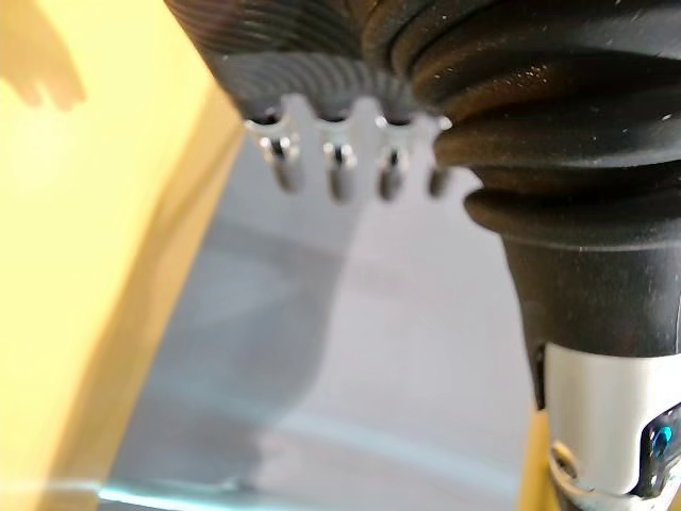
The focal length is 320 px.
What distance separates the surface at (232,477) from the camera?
Looks like 0.693 metres.
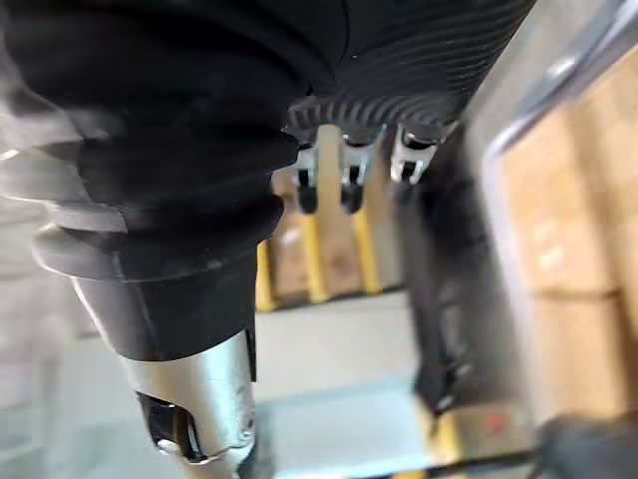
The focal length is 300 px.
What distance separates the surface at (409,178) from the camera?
Looks like 0.156 metres.
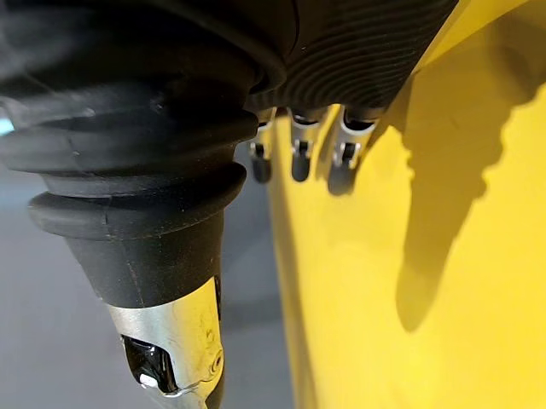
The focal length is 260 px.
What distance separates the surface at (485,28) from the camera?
Looks like 0.090 metres.
